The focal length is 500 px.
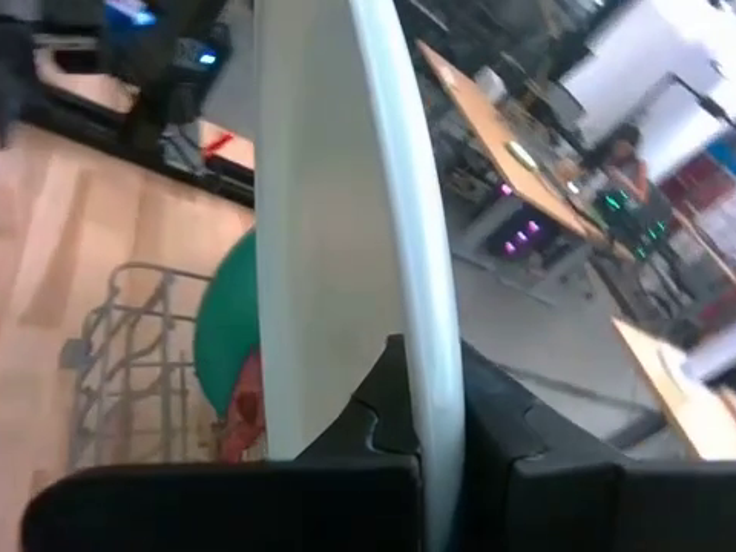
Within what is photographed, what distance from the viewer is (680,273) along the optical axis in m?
4.456

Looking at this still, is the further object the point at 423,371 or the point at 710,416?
the point at 710,416

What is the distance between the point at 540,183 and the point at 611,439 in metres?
1.674

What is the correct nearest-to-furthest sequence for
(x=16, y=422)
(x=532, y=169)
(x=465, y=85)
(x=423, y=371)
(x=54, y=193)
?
1. (x=423, y=371)
2. (x=16, y=422)
3. (x=54, y=193)
4. (x=532, y=169)
5. (x=465, y=85)

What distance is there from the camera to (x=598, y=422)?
296.4 cm

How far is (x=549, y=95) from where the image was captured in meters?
4.119

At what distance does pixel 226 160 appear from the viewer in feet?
2.583

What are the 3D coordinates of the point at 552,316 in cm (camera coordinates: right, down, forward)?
(137.5, 30.2, 364.8)

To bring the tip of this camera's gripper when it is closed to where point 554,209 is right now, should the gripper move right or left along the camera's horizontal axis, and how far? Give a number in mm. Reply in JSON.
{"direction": "right", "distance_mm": 1079}

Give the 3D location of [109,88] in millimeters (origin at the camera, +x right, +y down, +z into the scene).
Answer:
(-368, -268, 730)

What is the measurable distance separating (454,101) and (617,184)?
1.292 m

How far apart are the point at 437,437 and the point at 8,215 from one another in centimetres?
58.0

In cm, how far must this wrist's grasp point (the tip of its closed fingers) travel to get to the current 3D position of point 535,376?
298.1

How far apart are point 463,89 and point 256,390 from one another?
3557 millimetres

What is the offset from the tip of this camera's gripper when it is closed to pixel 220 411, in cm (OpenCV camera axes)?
(-14.8, 10.3, 34.4)

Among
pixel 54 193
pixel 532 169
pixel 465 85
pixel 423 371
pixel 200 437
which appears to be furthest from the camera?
pixel 465 85

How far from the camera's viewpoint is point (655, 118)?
391.5 cm

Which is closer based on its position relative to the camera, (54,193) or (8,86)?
(8,86)

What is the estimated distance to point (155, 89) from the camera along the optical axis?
603 millimetres

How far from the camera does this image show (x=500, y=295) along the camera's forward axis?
3.330 m

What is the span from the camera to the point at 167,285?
22.46 inches

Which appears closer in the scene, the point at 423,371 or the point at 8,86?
the point at 423,371

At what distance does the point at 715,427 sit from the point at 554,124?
9.353 feet

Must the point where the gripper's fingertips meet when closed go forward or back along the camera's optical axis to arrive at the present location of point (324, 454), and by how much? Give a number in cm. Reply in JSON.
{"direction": "back", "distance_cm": 4.8}

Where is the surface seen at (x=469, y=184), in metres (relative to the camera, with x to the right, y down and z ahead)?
(0.885, -0.790, 4.287)

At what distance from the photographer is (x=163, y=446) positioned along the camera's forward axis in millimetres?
454

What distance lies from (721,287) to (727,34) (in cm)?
220.6
